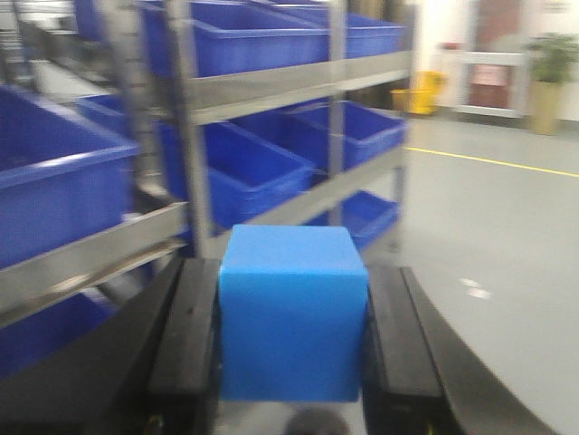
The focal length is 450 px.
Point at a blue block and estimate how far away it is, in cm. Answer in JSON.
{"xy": [294, 281], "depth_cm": 9.8}
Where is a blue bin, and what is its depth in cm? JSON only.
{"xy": [65, 168], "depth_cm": 71.0}
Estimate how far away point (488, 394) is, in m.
0.069
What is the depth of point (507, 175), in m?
3.176
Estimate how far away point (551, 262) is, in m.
2.079
